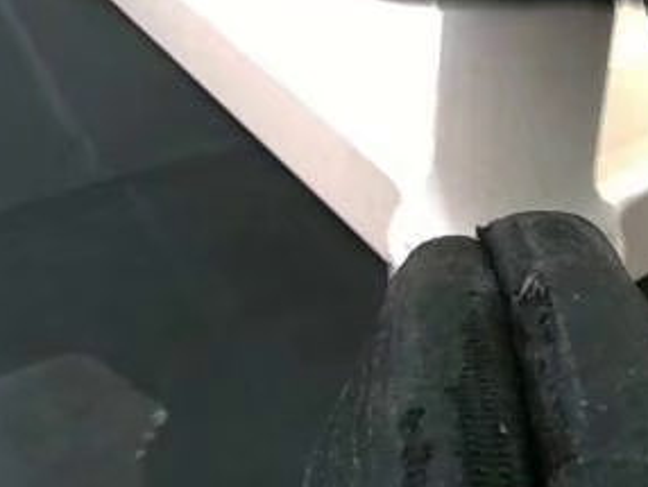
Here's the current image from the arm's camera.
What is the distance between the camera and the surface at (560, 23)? 163 millimetres
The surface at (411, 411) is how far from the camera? 65 millimetres
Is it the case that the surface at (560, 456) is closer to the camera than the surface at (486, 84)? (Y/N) Y
